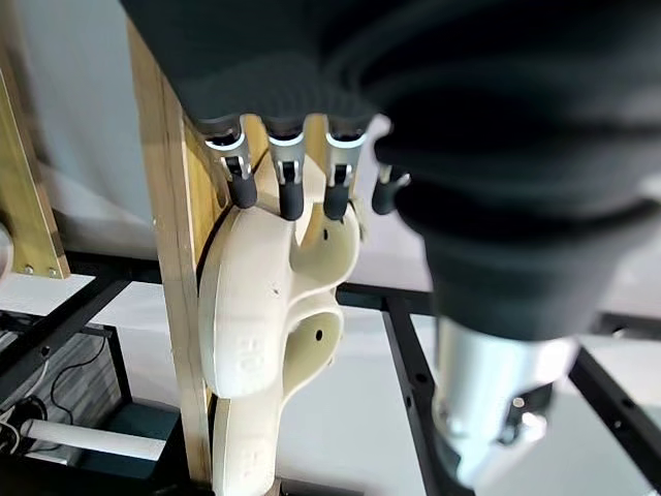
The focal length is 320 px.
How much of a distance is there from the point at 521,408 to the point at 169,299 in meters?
0.125

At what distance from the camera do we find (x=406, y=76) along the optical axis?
5.3 centimetres

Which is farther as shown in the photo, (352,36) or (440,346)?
(440,346)

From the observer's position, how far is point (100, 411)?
4.351 feet

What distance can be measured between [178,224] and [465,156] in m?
0.106

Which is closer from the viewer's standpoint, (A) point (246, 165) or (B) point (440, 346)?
(B) point (440, 346)

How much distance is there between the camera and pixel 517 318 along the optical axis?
0.198ft

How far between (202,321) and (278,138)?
0.245 feet

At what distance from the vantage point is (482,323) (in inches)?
2.55

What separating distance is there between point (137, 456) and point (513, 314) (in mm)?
1163

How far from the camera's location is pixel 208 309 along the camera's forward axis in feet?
0.390

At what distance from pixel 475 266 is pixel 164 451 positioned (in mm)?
191

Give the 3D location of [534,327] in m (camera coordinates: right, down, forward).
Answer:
(0.037, 0.011, 0.061)

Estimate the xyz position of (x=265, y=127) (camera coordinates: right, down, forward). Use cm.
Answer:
(-2.5, -4.9, 11.3)

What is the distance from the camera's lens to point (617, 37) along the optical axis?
3.3 cm

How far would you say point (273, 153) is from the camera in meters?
0.131

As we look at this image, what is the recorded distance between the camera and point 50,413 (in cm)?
108.3

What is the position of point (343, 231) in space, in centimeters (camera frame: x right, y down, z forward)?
(0.4, -2.2, 20.2)

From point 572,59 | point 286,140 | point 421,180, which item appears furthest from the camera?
point 286,140

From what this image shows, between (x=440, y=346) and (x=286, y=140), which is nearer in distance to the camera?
(x=440, y=346)

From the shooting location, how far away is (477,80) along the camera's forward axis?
0.152ft

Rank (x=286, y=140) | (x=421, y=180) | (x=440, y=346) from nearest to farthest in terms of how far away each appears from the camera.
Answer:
(x=421, y=180)
(x=440, y=346)
(x=286, y=140)
